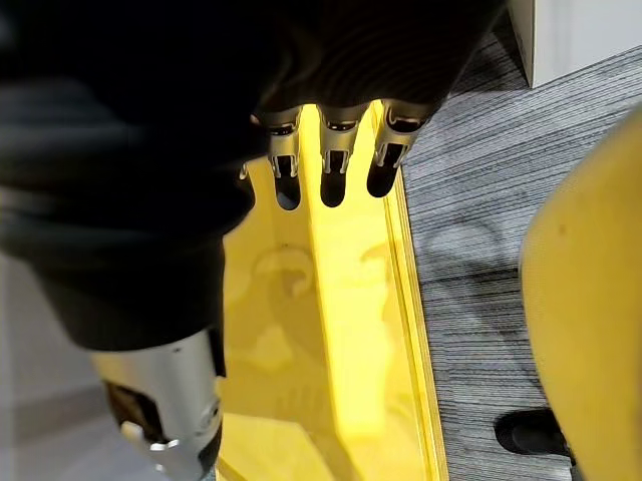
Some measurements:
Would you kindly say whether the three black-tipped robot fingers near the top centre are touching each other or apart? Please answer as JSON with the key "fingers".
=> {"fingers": "apart"}
Looking at this photo, what's the depth of the spot at (x=520, y=228)? I need it in centimetres.
=> about 50.9 centimetres
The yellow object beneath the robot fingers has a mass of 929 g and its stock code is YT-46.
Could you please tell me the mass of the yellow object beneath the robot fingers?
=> 929 g
Determine whether the grey floor near (x=483, y=229) is located at a distance greater than 100 centimetres from the camera. Yes or no?
=> no
Given the spot at (x=346, y=316) and the spot at (x=175, y=443), return the one closer to the camera.
=> the spot at (x=175, y=443)
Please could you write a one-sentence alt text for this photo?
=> A black and silver robot hand reaches over a glossy yellow object lying on a grey streaked surface.
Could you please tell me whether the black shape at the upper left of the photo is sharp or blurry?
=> Blurry
